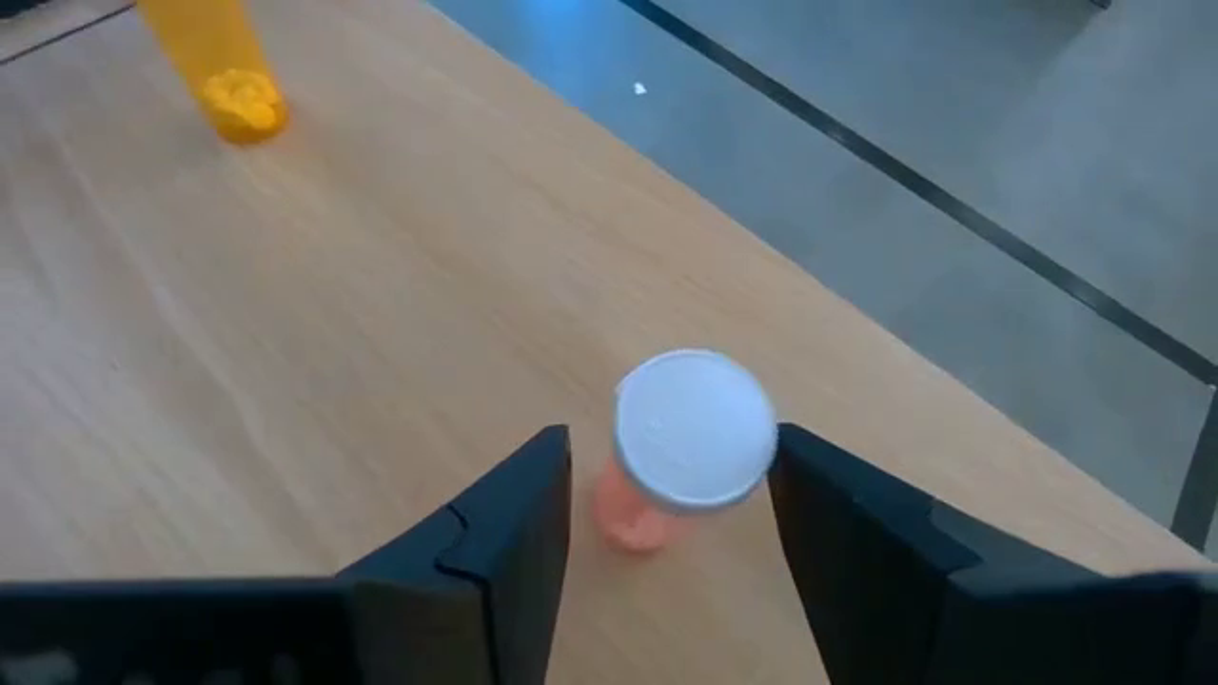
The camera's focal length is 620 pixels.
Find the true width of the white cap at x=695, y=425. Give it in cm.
2.6 centimetres

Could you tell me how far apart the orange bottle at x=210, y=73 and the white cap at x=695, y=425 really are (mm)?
165 millimetres

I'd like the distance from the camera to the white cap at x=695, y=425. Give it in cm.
9.6 centimetres

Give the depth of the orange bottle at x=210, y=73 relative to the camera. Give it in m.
0.165 metres

